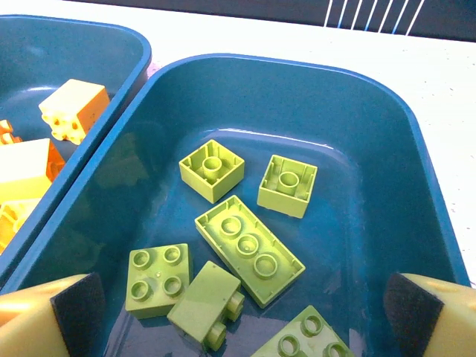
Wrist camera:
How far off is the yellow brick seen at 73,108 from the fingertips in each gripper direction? 4.9 inches left / 1.1 inches up / 5.7 inches forward
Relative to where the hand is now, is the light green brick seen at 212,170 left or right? Left
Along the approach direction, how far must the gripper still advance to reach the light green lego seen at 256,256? 2.5 inches
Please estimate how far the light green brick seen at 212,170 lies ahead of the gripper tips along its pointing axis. 4.1 inches
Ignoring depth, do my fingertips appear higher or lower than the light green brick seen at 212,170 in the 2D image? Lower
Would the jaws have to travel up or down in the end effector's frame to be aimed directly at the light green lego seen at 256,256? Down
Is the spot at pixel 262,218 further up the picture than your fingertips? Yes
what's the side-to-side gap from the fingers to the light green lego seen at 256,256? 0.3 inches right
